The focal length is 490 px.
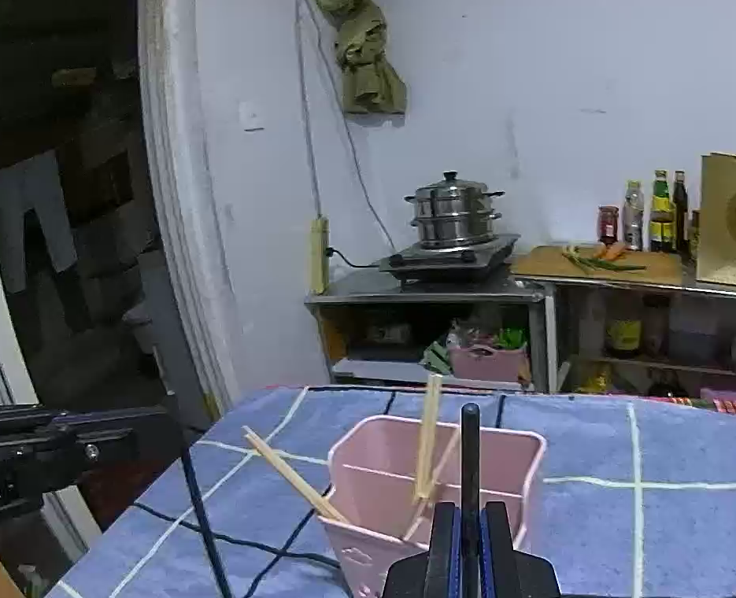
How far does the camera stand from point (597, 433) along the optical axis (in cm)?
50.5

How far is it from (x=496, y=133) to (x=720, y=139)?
75.4 cm

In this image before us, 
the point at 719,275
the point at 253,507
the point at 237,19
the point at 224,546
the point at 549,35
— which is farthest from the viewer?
the point at 549,35

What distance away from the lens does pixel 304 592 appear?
1.212ft

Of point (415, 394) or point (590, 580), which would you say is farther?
point (415, 394)

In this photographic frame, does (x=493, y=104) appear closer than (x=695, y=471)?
No

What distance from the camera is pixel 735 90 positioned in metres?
1.094

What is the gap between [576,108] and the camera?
1411 millimetres

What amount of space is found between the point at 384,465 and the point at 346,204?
4.539 feet

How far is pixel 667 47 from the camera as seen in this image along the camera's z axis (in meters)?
1.186

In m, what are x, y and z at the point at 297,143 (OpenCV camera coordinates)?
(-0.238, -0.499, 1.490)

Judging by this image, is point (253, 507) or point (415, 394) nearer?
point (253, 507)

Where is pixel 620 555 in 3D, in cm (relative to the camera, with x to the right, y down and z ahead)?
(20.9, 21.2, 32.5)

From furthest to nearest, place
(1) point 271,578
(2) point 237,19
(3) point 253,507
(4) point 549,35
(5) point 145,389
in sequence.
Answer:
(5) point 145,389 → (4) point 549,35 → (2) point 237,19 → (3) point 253,507 → (1) point 271,578

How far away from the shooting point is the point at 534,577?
0.081 metres

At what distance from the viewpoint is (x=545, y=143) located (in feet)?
4.923

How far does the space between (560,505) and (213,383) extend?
1.235 meters

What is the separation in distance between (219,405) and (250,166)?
72.8cm

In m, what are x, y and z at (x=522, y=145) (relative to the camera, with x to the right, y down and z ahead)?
(0.497, -0.540, 1.546)

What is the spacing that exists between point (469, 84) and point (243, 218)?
35.32 inches

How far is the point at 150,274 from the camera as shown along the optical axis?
6.431 ft

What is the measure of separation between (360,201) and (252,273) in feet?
1.824

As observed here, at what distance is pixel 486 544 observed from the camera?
0.094 meters
